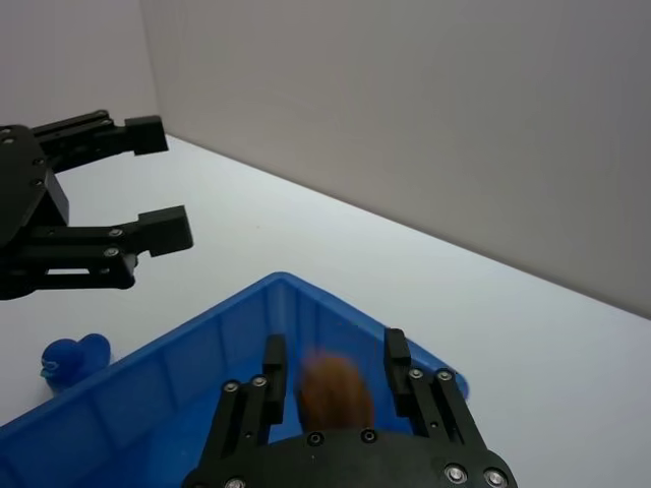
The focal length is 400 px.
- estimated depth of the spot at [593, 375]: 34 cm.
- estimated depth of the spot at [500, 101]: 42 cm.
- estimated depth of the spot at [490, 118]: 43 cm.
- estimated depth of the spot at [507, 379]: 34 cm.
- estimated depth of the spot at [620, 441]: 29 cm.
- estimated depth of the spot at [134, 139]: 21 cm.
